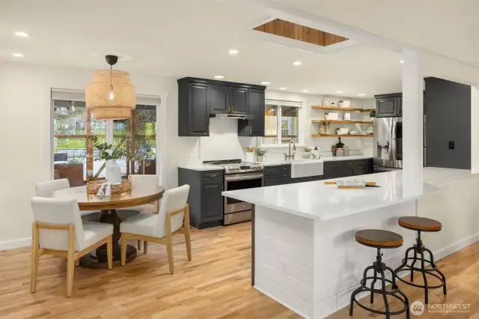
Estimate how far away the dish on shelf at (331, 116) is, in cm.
753.9
